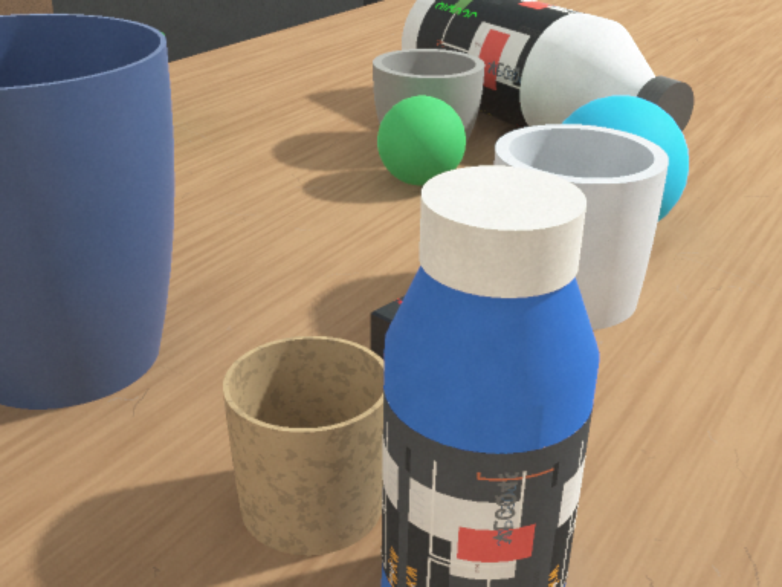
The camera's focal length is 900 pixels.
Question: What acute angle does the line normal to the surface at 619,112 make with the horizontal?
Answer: 68°

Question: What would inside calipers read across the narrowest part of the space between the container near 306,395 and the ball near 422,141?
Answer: 19.2 centimeters

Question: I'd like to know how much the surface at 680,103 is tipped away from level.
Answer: 90°

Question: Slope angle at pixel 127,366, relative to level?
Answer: 76°

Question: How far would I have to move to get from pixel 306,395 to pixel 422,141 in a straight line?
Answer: 19.6 centimeters

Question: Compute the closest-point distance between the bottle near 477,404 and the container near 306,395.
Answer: 1.0 centimeters

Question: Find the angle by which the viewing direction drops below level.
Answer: 29°

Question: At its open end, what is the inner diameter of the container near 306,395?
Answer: 3.9 centimeters

